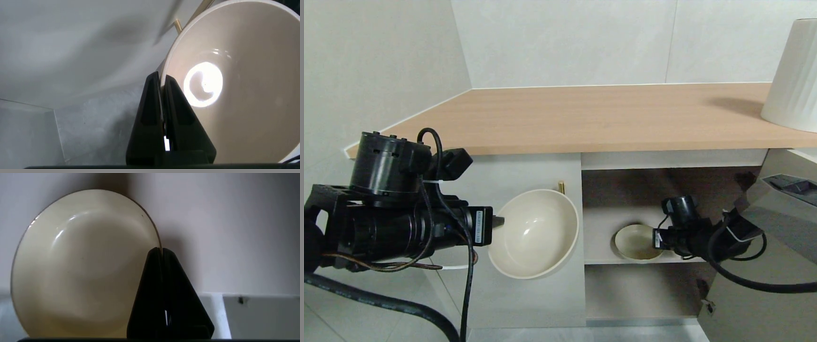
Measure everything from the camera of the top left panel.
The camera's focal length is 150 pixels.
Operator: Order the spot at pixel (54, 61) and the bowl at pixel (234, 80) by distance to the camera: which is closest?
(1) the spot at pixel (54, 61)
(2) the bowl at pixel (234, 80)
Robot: (2)
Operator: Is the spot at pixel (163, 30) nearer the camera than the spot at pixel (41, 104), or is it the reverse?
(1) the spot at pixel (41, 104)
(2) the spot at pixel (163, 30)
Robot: (2)
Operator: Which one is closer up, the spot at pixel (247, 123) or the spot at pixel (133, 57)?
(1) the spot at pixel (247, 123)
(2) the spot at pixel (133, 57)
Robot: (1)
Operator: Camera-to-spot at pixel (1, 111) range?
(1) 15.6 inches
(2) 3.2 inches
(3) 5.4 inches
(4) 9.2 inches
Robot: (1)
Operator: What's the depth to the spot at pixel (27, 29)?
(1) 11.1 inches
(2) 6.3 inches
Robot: (2)
